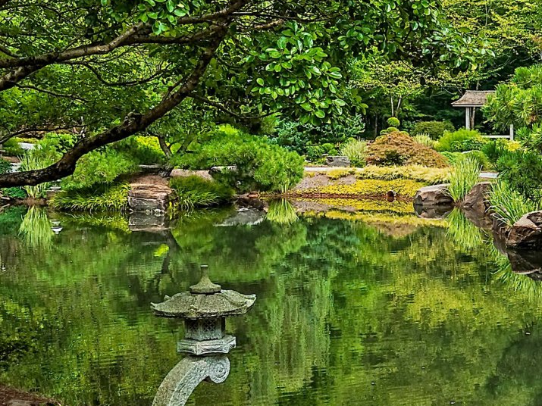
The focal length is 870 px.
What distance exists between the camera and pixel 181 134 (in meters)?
8.23

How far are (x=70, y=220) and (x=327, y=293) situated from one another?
11.0 m

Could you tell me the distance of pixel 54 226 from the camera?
19.2 metres

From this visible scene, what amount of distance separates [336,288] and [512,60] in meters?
23.8

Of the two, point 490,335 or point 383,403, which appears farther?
point 490,335

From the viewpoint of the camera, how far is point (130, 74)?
6994 mm

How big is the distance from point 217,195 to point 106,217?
2999mm

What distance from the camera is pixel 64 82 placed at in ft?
22.2

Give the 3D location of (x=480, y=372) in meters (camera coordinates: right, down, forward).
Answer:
(1.81, 1.46, 7.27)

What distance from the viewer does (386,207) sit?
74.1ft

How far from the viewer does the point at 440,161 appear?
2659 cm

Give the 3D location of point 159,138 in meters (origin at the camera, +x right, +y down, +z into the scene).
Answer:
(-2.41, -1.45, 20.40)

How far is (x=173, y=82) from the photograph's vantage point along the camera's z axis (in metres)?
6.97

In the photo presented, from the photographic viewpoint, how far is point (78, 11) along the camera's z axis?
6.22m

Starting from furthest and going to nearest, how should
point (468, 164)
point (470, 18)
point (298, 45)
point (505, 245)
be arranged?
point (470, 18), point (468, 164), point (505, 245), point (298, 45)

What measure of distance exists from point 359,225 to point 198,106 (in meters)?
13.1

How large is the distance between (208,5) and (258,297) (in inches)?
255

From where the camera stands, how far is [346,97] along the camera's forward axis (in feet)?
14.0

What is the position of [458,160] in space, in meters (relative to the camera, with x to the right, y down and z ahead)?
(4.97, -1.12, 22.54)

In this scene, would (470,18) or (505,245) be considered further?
(470,18)

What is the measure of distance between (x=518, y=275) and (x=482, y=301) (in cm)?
226

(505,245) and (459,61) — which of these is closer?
(459,61)

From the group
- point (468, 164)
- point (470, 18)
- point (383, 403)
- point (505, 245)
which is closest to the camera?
point (383, 403)
